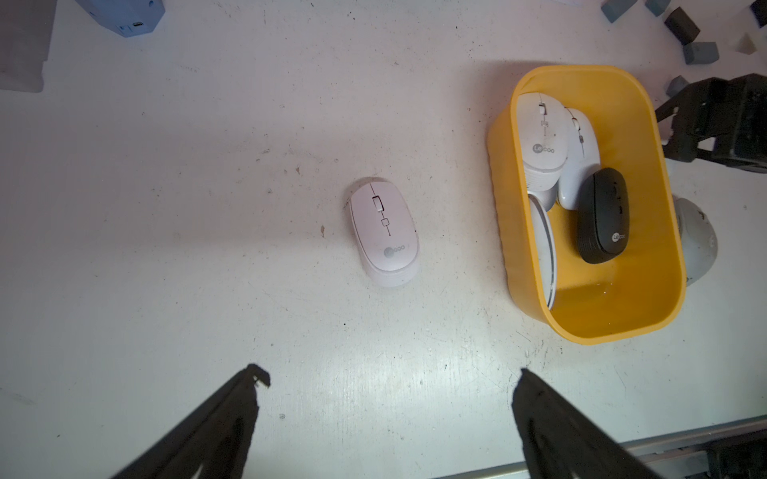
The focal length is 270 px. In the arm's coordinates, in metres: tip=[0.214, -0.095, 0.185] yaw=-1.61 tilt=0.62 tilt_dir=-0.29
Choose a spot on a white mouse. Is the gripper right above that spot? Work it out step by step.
White mouse: at (382, 220)
Where the gripper would land: (353, 314)
Error right in the picture: about 0.024 m
Error up in the picture: about 0.085 m
Picture right, in the arm's axes = (cos(yaw), sin(yaw)) = (cos(-1.61), sin(-1.61)) = (-0.039, -0.999)
Picture up, in the arm's axes = (-sin(yaw), cos(yaw)) = (0.999, -0.039)
Move = error right * picture right + error up * picture up = 0.024 * (-0.039, -0.999) + 0.085 * (0.999, -0.039) = (0.084, -0.027) m
Target = tip + move = (0.214, -0.095) + (0.084, -0.027) = (0.298, -0.122) m
Distance to move = sqrt(0.084^2 + (-0.027)^2) = 0.088 m
Lined up (within 0.02 m)? 0.088 >= 0.02, so no
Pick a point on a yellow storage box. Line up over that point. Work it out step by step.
Yellow storage box: at (619, 298)
Where the gripper would land: (353, 314)
Error right in the picture: about 0.296 m
Error up in the picture: about 0.012 m
Picture right, in the arm's axes = (cos(yaw), sin(yaw)) = (cos(-1.61), sin(-1.61)) = (-0.039, -0.999)
Picture up, in the arm's axes = (-sin(yaw), cos(yaw)) = (0.999, -0.039)
Move = error right * picture right + error up * picture up = 0.296 * (-0.039, -0.999) + 0.012 * (0.999, -0.039) = (0.000, -0.296) m
Target = tip + move = (0.214, -0.095) + (0.000, -0.296) = (0.214, -0.391) m
Distance to move = sqrt(0.000^2 + (-0.296)^2) = 0.296 m
Lined up to begin with (within 0.02 m)? 0.296 >= 0.02, so no
